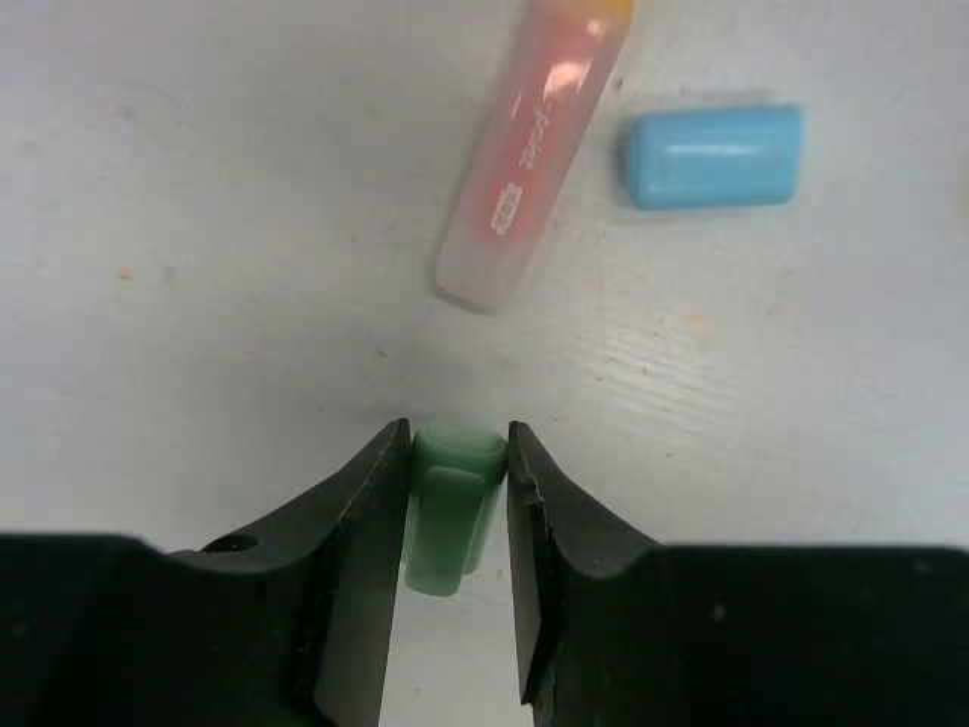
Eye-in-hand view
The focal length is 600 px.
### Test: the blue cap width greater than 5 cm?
No.

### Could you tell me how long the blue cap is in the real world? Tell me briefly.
I'd guess 4.1 cm.

